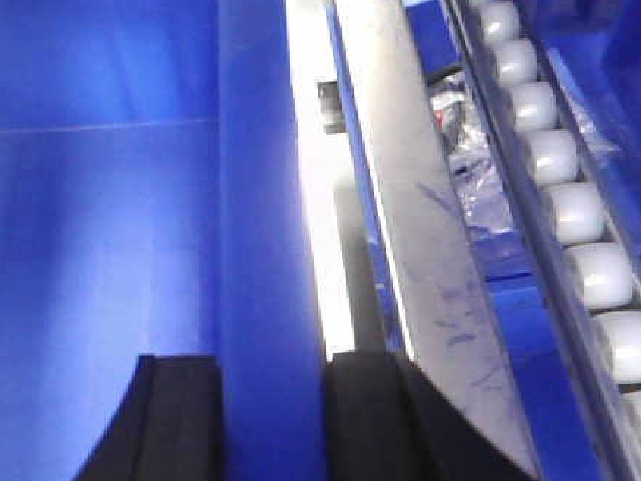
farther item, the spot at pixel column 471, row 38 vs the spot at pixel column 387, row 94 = spot at pixel column 471, row 38
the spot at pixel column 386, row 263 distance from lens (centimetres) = 32.6
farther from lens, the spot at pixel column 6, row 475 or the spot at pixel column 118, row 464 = spot at pixel column 6, row 475
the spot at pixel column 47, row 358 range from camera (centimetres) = 27.3
